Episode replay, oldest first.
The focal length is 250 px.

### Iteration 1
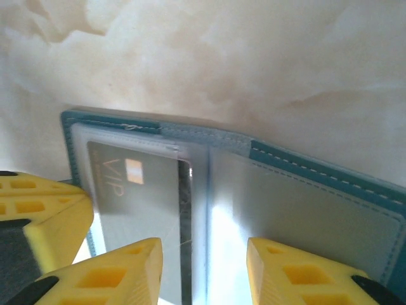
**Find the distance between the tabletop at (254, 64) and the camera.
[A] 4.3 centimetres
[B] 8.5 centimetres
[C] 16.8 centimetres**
B


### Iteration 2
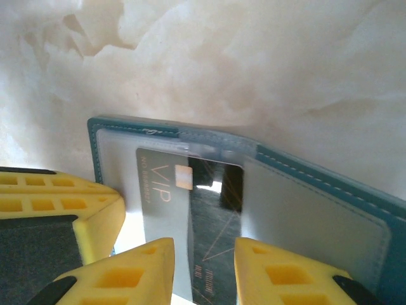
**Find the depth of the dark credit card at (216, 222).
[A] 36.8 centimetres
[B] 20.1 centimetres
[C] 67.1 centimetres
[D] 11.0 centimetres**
D

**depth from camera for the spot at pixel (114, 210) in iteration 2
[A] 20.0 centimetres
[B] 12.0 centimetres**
B


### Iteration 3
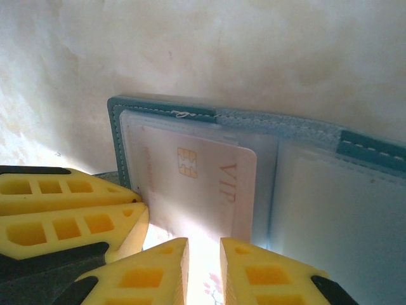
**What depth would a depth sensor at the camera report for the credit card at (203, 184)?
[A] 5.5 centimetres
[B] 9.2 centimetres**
B

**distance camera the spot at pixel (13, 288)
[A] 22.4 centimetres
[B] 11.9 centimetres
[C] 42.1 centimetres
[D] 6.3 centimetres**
D

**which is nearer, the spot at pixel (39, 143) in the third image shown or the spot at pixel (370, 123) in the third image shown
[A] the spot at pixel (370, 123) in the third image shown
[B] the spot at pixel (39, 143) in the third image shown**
A

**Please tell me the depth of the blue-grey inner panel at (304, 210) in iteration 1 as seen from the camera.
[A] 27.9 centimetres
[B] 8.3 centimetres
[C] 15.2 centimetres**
B


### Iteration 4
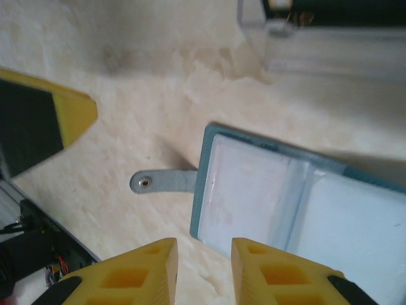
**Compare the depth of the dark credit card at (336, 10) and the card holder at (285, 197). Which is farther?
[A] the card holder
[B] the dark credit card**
A

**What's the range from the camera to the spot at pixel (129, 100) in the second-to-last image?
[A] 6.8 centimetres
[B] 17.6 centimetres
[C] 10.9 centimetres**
C


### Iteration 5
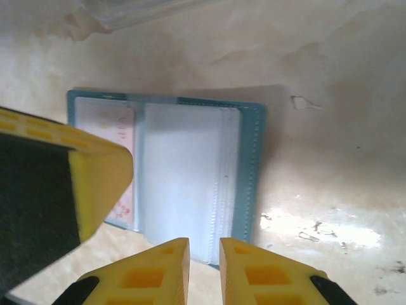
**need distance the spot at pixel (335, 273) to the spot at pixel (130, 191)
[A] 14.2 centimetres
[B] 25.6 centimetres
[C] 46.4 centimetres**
A

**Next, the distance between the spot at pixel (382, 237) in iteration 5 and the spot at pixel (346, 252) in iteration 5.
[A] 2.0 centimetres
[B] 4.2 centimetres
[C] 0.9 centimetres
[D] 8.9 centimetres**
A


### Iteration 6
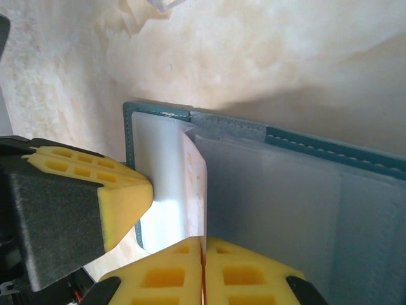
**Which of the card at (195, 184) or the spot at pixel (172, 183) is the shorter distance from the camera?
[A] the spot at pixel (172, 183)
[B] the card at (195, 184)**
B

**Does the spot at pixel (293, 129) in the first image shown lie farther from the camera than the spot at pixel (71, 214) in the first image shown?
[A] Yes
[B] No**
B

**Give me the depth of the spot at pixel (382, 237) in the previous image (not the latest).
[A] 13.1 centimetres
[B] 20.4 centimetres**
A

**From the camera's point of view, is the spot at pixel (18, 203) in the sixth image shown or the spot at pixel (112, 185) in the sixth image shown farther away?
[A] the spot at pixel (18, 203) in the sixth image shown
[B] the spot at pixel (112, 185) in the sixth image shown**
B

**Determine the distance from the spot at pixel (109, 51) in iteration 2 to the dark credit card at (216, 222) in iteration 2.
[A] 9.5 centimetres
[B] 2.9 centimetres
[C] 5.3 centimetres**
A

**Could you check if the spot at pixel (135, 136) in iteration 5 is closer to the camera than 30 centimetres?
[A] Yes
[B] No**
A

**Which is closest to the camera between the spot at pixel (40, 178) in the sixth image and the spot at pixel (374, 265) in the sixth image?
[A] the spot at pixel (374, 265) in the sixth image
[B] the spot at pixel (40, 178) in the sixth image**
A

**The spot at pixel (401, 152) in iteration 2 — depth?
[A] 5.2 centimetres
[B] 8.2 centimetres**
B

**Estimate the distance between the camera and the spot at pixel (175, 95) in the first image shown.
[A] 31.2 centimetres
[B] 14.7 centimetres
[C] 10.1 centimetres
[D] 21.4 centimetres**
C

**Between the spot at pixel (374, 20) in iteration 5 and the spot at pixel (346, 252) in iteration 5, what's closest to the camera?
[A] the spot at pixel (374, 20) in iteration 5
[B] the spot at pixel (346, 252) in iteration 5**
A

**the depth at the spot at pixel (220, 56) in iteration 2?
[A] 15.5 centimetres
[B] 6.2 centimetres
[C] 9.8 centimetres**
C

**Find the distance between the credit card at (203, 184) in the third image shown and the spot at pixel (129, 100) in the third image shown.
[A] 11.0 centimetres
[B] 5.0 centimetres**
B

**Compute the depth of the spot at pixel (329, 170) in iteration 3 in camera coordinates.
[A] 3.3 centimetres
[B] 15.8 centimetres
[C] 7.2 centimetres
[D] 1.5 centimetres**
C

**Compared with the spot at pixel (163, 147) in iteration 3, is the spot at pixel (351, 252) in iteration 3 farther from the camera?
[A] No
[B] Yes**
A

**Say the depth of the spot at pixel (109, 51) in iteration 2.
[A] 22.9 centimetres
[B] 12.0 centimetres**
B

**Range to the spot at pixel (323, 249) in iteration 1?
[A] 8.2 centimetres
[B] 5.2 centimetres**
A

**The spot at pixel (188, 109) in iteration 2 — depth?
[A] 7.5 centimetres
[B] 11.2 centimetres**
B

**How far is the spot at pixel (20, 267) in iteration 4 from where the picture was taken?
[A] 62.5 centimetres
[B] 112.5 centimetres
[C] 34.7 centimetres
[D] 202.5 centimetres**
C

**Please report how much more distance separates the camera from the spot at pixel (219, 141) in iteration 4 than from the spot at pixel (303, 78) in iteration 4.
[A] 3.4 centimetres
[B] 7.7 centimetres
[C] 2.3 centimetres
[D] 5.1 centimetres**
A

